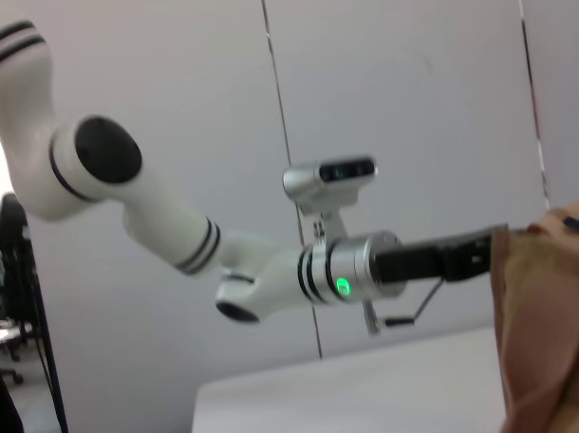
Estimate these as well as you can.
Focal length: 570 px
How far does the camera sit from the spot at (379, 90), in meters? 0.887
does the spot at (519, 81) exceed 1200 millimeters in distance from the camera no
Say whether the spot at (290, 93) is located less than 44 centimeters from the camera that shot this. no
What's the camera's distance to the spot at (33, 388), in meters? 3.138
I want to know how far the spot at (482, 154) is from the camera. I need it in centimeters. 91.0
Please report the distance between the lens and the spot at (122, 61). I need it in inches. 33.1
